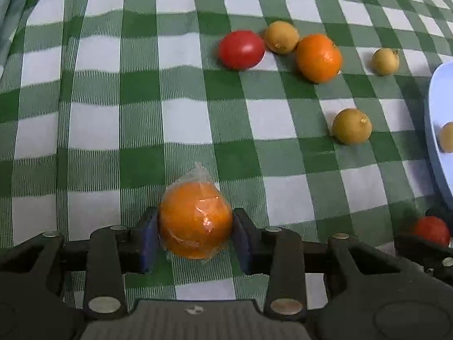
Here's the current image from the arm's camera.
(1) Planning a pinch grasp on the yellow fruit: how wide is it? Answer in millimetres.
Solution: 28
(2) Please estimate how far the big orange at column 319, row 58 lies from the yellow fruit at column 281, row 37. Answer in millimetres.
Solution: 34
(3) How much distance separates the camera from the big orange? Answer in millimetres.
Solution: 216
